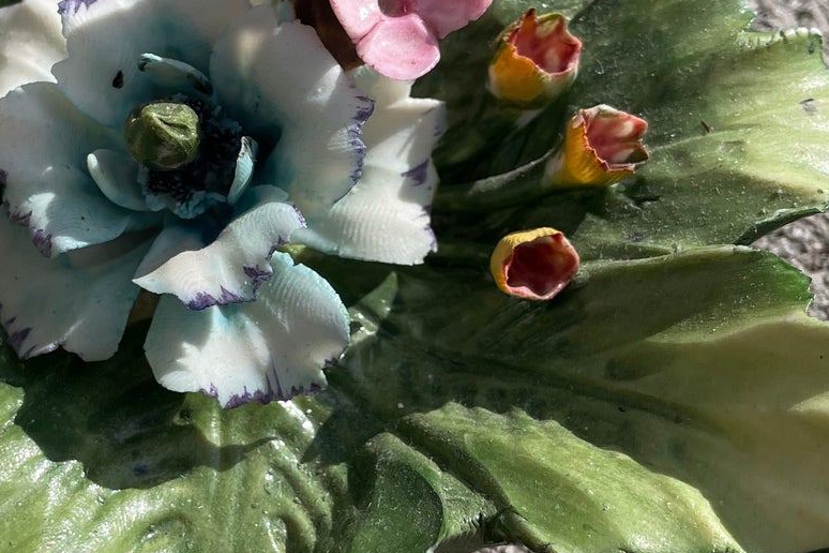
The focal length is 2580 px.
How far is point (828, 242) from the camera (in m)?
0.30
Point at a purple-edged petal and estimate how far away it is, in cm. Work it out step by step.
Location: (252, 340)
Opposite edges: (150, 364), (346, 317)
Span in pixels = √((346 − 150)² + (364 − 317)²) = 202 px
Actual span ≈ 1.9 cm
Distance = focal length × actual span ÷ span in pixels = 2580 × 1.9 ÷ 202 = 24.3 cm
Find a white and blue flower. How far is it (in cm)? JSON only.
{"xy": [187, 175], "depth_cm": 24.6}
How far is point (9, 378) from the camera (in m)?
0.25
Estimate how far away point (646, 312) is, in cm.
24.5
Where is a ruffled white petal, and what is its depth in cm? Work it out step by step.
Location: (292, 108)
Opposite edges: (245, 19), (341, 197)
Span in pixels = √((341 − 245)² + (197 − 19)²) = 202 px
Actual span ≈ 1.9 cm
Distance = focal length × actual span ÷ span in pixels = 2580 × 1.9 ÷ 202 = 24.3 cm
